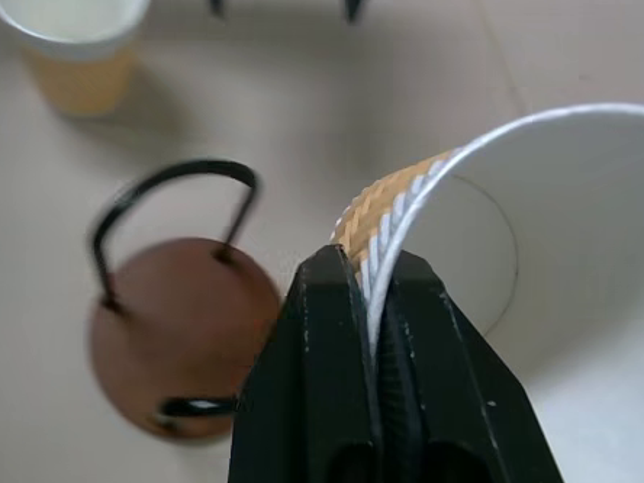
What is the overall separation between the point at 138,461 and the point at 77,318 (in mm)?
79

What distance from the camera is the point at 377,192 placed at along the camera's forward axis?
0.342 ft

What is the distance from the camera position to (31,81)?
13.00 inches

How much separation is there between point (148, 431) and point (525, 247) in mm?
221

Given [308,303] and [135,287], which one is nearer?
[308,303]

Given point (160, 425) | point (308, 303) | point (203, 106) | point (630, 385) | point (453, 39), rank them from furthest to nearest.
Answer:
point (453, 39) → point (203, 106) → point (160, 425) → point (630, 385) → point (308, 303)

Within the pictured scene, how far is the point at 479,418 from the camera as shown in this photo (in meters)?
0.063

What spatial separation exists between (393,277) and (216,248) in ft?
0.840

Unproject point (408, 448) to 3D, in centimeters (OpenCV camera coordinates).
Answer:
(0.9, 2.2, 6.3)

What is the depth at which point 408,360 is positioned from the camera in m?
0.068

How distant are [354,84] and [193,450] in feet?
0.838

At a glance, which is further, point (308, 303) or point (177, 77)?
point (177, 77)

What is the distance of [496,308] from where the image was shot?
0.157m

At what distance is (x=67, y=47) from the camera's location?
0.264m

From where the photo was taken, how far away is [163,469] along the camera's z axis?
290 millimetres

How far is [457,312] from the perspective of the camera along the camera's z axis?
2.86 inches

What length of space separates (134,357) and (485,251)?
0.209m

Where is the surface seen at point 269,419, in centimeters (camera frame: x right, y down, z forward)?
(-0.6, 2.0, 6.4)

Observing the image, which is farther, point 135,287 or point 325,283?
point 135,287

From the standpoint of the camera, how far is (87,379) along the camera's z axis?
0.956 feet

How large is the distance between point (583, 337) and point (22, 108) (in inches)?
12.53

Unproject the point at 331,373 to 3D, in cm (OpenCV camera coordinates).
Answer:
(0.1, 1.4, 6.4)

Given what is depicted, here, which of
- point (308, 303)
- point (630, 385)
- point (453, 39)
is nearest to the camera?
point (308, 303)
